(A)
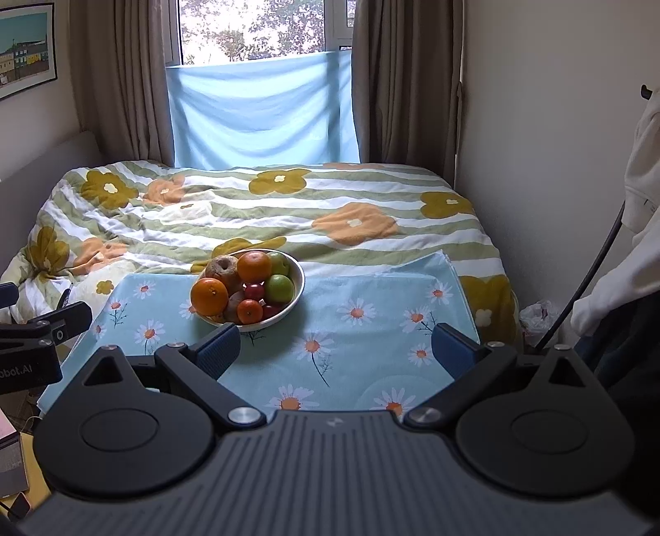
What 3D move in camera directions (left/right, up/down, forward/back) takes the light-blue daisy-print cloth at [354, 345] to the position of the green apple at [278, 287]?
Left by 11.7 cm / up by 8.3 cm / forward by 3.3 cm
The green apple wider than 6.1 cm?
Nope
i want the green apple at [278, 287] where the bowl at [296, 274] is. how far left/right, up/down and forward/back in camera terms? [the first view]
Right by 2.2 cm / up by 1.7 cm / forward by 5.9 cm
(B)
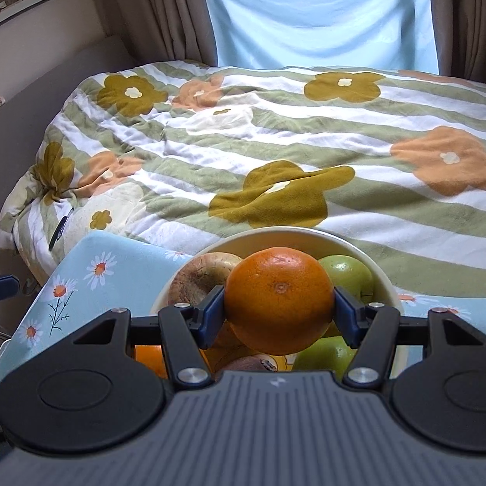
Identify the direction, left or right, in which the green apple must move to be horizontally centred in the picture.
Left
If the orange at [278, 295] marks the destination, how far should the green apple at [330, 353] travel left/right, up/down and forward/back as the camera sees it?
Left by 3.1 cm / up by 4.8 cm / back by 4.2 cm
